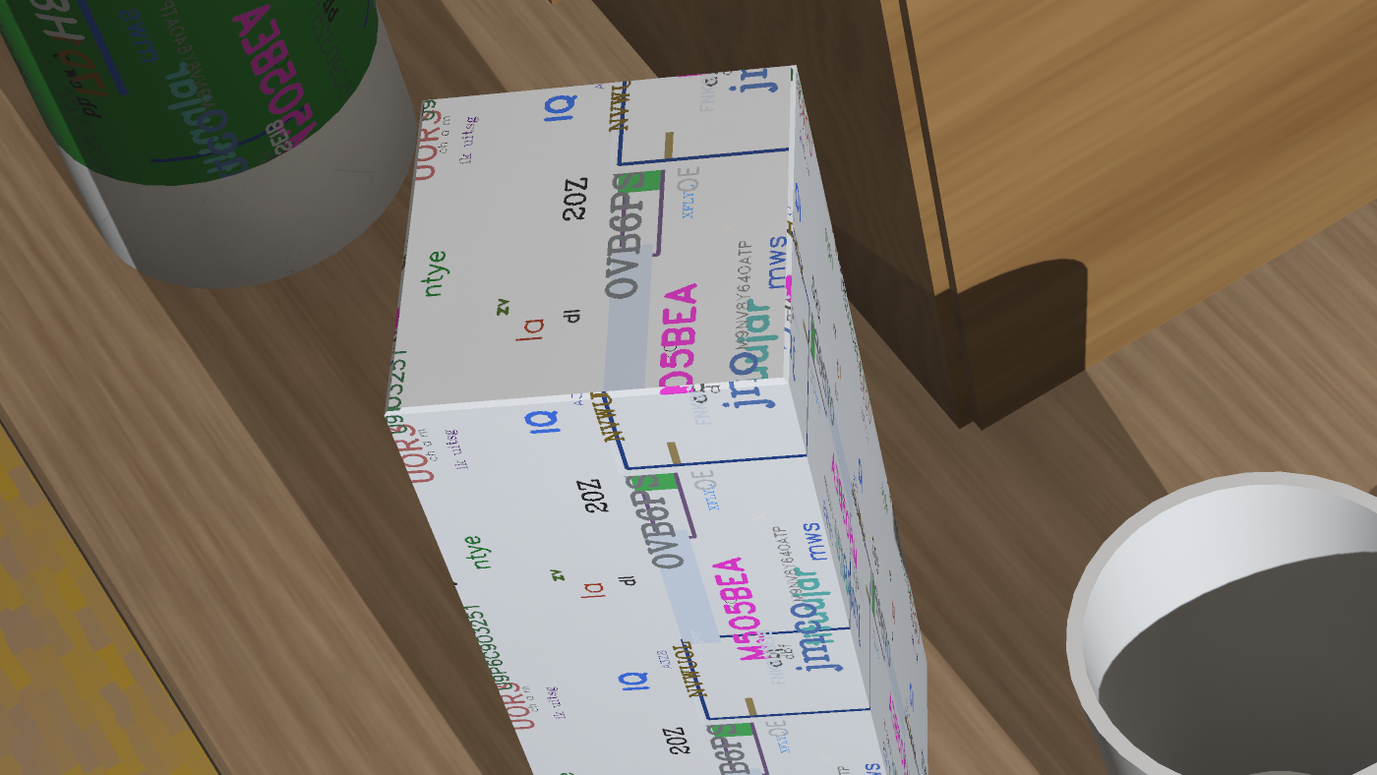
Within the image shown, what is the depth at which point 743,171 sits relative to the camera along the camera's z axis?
0.542 meters

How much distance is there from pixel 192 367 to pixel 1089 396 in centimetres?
22.3

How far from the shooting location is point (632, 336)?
52.4 cm

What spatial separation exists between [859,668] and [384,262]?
265 mm

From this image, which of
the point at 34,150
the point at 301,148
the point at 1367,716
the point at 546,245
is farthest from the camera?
the point at 34,150

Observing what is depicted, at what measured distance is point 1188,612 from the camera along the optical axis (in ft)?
2.068

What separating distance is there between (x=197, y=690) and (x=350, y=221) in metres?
0.136

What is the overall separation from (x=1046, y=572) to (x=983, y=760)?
5.0 centimetres

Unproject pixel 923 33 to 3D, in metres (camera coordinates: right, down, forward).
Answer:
(0.047, -0.071, 0.641)

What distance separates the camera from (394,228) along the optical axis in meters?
0.813

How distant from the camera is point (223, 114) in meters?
0.763

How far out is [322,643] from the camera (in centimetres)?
73.8

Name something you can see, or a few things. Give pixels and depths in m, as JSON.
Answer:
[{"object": "box", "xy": [654, 432], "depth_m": 0.525}]

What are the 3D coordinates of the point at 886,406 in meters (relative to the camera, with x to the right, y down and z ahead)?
(0.046, 0.004, 0.751)

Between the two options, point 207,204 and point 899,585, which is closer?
point 899,585

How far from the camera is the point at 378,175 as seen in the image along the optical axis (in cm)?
81.0

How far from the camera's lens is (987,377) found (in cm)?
72.9

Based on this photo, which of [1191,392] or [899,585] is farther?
[1191,392]
